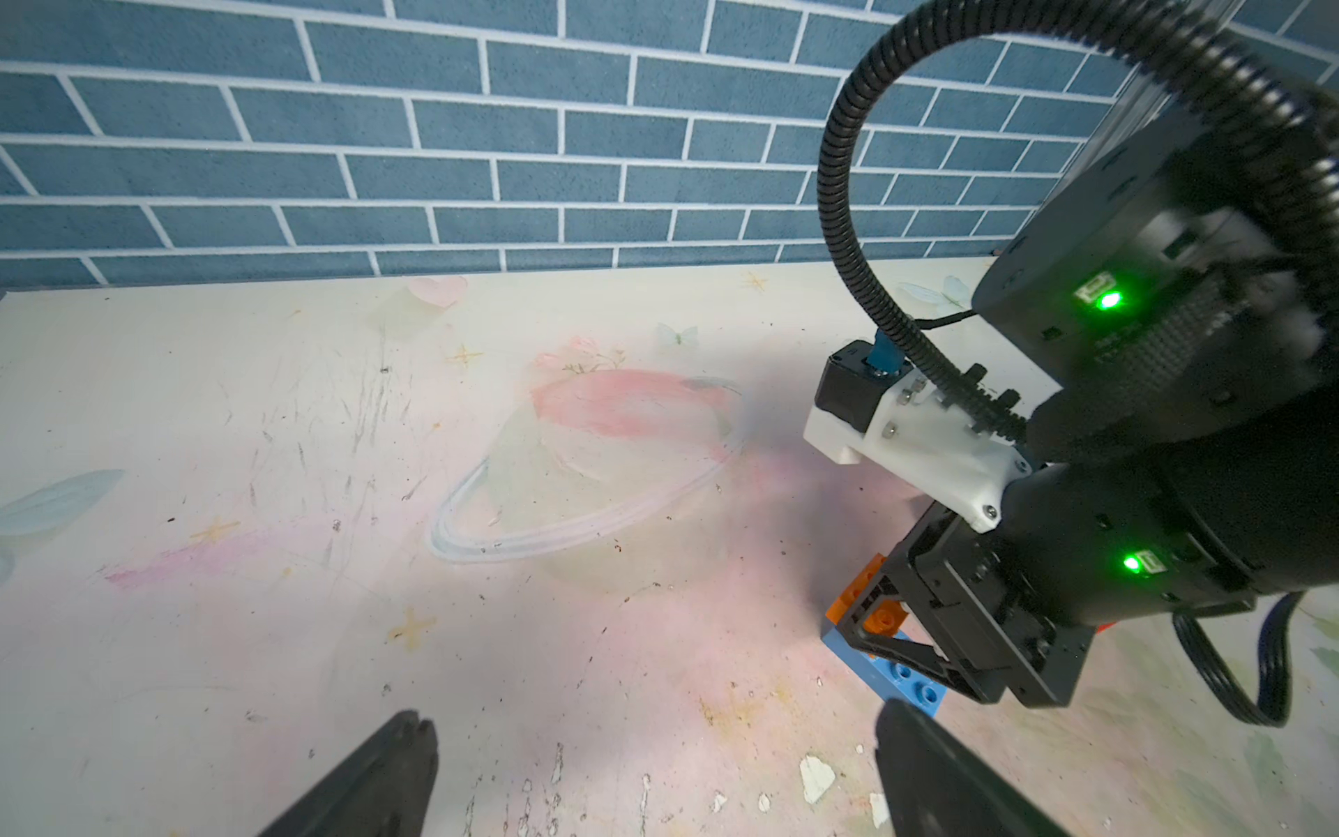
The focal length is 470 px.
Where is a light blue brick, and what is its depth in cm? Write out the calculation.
Position in the image: (602, 134)
Endpoints: (566, 132), (683, 140)
Apparent size = sqrt((683 - 566)**2 + (140 - 132)**2) = 117 px
True size ~ 11.1 cm
Distance from the camera = focal length * true size / apparent size = 470 * 11.1 / 117 = 44.6 cm
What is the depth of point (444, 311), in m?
0.41
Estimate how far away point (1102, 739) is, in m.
0.28
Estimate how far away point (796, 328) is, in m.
0.48
